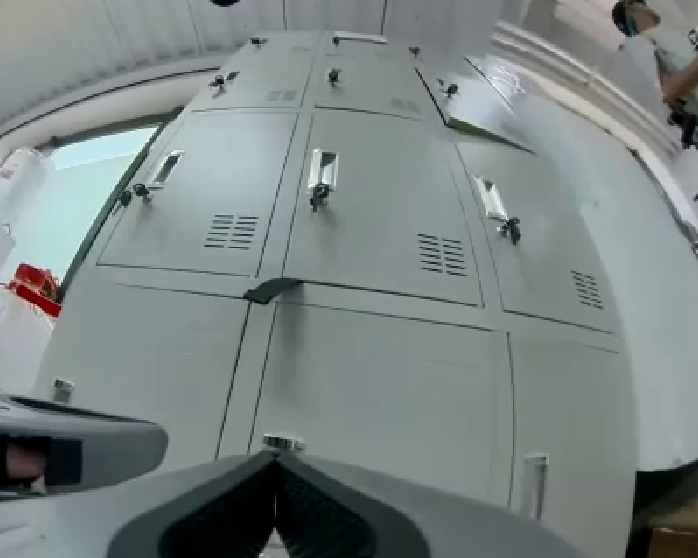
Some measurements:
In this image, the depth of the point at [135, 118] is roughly 166.4cm.
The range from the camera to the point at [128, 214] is 33.5cm.
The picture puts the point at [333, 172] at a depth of 42.4cm.
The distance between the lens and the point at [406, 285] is 33.4cm.
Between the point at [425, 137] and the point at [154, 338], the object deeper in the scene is the point at [425, 137].
